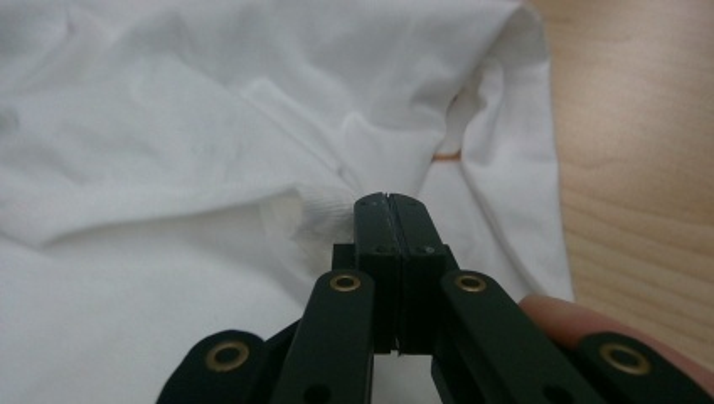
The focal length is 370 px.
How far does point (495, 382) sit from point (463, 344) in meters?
0.011

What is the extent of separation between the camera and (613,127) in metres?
0.162

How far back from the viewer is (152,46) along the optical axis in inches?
8.27

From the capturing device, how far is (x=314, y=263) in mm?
156

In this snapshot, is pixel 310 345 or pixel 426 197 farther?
pixel 426 197

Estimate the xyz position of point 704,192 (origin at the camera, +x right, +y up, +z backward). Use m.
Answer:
(0.134, 0.003, -0.140)

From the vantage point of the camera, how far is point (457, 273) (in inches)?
2.99

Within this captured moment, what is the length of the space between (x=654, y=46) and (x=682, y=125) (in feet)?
0.179

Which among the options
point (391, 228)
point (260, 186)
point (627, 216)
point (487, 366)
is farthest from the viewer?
point (260, 186)

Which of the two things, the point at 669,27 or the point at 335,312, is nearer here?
the point at 335,312

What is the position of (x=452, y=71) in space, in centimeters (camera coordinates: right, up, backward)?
(4.6, 6.3, -17.6)

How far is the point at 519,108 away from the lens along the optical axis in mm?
178

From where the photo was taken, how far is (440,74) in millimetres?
176

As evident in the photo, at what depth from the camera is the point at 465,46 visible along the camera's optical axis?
0.567 ft

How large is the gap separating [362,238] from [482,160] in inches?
4.19

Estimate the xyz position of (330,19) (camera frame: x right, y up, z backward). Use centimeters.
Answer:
(-1.3, 9.2, -18.4)

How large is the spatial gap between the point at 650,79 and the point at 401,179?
12.8 cm

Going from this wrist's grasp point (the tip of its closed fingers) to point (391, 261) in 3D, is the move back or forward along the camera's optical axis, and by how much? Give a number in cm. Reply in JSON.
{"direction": "back", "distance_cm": 3.4}

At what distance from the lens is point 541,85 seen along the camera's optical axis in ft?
0.588

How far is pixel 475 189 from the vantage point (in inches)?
6.49

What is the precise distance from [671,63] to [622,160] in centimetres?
6.9

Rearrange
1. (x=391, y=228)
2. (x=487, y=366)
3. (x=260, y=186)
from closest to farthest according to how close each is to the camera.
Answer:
1. (x=487, y=366)
2. (x=391, y=228)
3. (x=260, y=186)

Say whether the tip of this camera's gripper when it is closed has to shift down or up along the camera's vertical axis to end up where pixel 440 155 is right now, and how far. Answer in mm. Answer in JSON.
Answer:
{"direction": "up", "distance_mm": 29}

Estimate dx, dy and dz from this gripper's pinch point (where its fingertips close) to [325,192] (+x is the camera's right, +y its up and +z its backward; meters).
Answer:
(-0.021, 0.010, -0.035)

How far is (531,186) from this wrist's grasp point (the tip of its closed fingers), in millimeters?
83

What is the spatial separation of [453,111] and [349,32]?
6.6 cm

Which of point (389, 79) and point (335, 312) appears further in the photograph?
point (389, 79)
